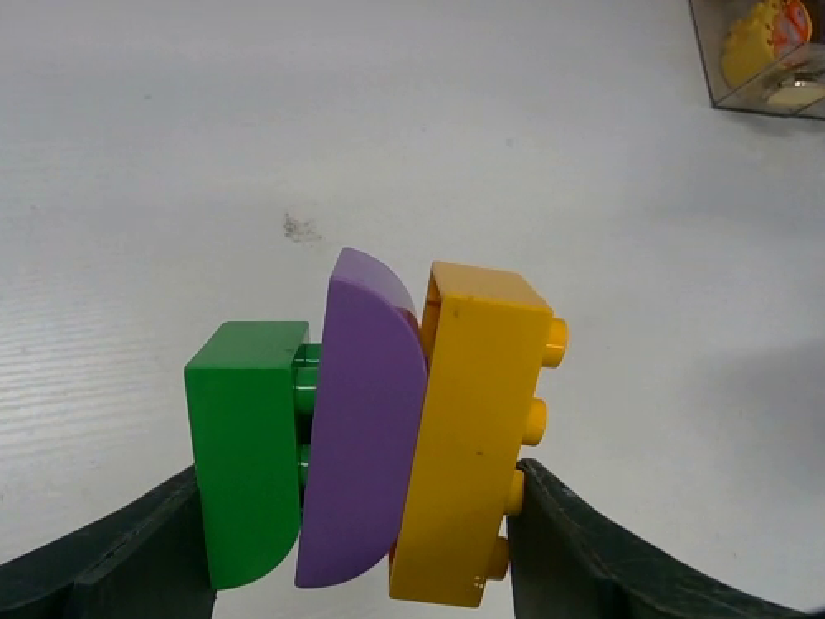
1. From the image, estimate how long the purple rounded brick at (374,364) really is. Roughly is fine.
approx. 60 mm
2. Hey, how wide's the purple rounded brick at (374,364)? Roughly is fine.
approx. 18 mm
3. What depth does the camera see the purple rounded brick at (374,364) at? Roughly is fine.
approx. 109 mm
4. What is the distance between the camera and the green brick at (248,407)? Roughly is fine.
approx. 112 mm
